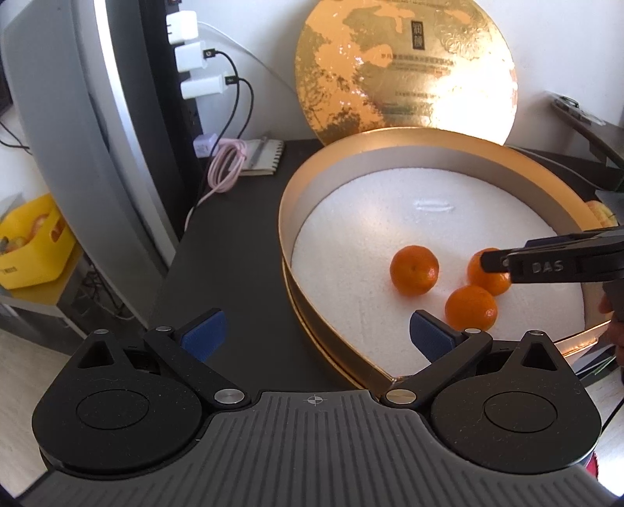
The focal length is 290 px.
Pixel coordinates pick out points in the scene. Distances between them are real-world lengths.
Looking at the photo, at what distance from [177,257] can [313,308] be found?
0.232 m

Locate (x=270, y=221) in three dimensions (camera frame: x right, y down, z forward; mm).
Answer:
(-60, -29, 362)

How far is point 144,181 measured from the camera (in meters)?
0.354

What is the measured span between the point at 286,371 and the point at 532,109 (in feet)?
2.159

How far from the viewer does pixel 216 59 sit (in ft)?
1.324

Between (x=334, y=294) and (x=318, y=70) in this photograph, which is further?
(x=318, y=70)

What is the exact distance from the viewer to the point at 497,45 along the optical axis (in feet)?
1.022

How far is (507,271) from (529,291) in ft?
0.393

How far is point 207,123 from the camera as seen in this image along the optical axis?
48.2 centimetres

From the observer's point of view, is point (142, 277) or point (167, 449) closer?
point (167, 449)

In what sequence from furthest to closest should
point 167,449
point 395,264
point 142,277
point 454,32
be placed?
1. point 142,277
2. point 454,32
3. point 395,264
4. point 167,449

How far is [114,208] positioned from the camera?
1.180ft

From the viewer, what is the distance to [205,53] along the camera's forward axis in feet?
1.048

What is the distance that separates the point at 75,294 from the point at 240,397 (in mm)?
622

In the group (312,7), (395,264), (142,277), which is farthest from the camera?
(142,277)

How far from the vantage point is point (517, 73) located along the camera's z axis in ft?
1.302

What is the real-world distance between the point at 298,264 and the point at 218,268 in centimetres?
9.4

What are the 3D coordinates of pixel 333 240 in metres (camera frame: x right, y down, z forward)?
(0.016, -0.005, 0.311)

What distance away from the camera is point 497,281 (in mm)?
223

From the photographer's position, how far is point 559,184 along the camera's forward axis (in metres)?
0.272

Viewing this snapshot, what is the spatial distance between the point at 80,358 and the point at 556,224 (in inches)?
18.02

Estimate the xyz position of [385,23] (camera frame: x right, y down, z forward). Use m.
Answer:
(0.094, -0.312, 0.315)
